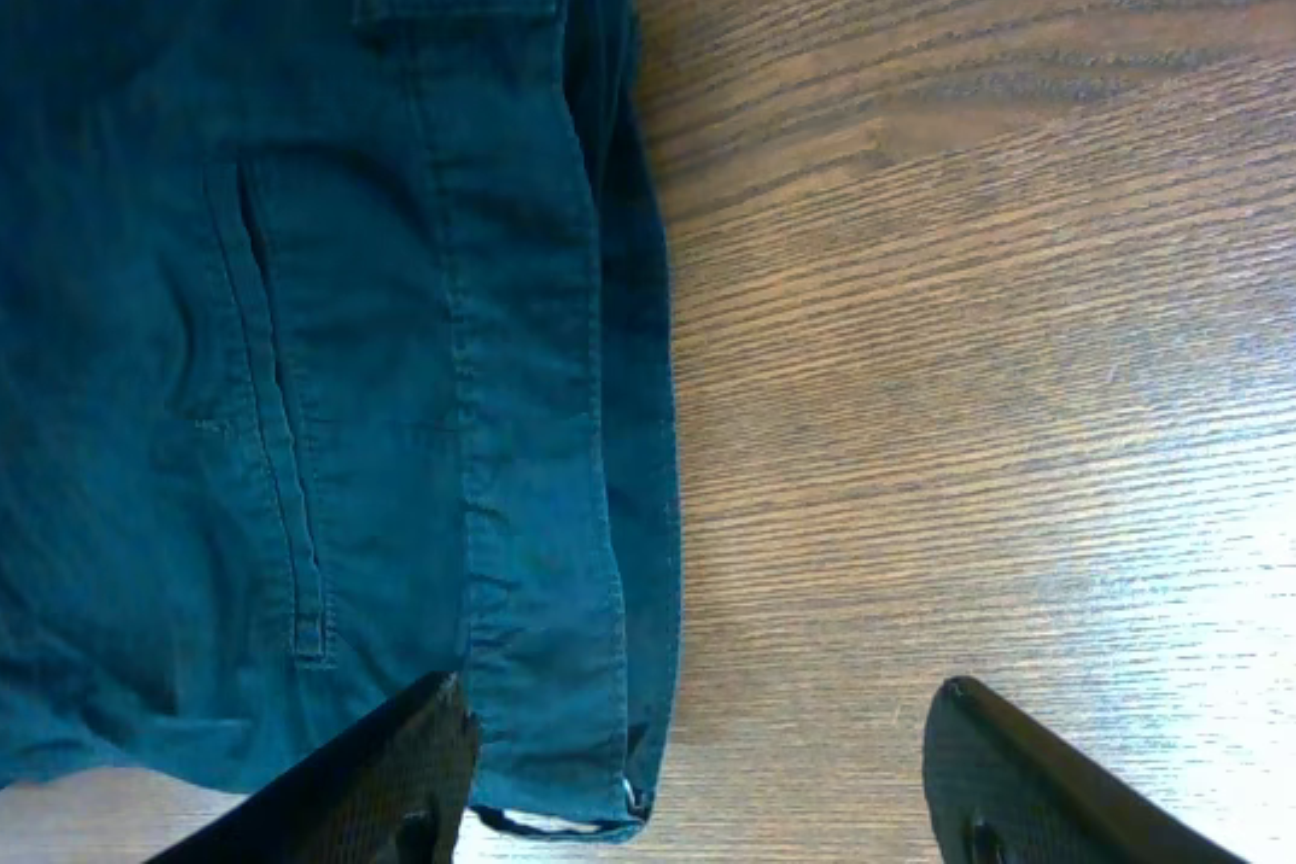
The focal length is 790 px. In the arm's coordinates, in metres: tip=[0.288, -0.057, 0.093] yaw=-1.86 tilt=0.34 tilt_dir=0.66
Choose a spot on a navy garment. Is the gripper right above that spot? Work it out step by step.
Navy garment: pixel (305, 462)
Where the gripper would land: (818, 474)
Gap right in the image ≈ -0.141 m
Gap up in the image ≈ -0.004 m
Image right, in the arm's axes = (cos(yaw), sin(yaw)) = (cos(-1.86), sin(-1.86)) = (-0.285, -0.958)
Image up, in the arm's axes = (-sin(yaw), cos(yaw)) = (0.958, -0.285)
Move = gap right · image right + gap up · image up = -0.141 · (-0.285, -0.958) + (-0.004) · (0.958, -0.285) = (0.036, 0.136) m
Goal = tip + move = (0.288, -0.057) + (0.036, 0.136) = (0.324, 0.079) m
Length of the move = √(0.036² + 0.136²) = 0.141 m
Lined up (within 0.02 m)? 0.141 ≥ 0.02, so no
